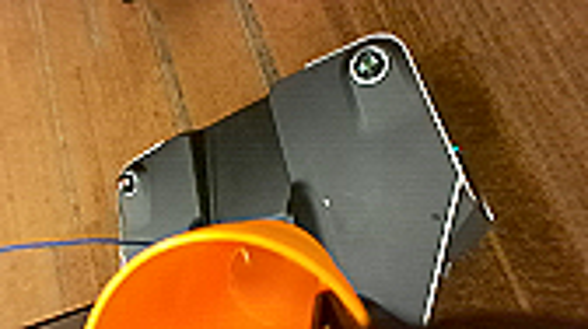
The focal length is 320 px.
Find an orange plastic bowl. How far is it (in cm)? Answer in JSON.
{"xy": [232, 274], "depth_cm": 16.2}
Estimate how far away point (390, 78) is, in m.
0.45
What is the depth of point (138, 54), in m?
1.07
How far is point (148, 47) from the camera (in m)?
1.05
